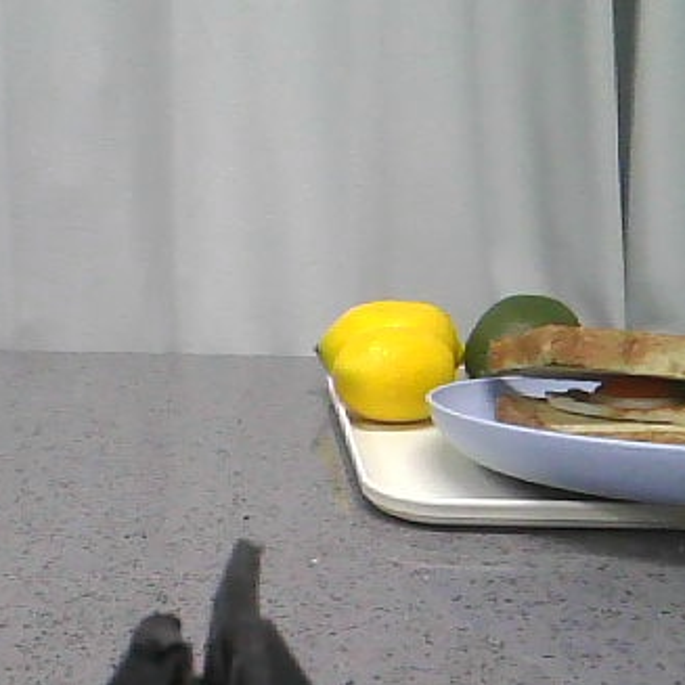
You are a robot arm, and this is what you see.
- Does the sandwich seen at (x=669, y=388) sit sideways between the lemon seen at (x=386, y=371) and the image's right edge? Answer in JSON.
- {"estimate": "yes"}
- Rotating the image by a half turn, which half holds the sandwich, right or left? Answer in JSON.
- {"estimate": "left"}
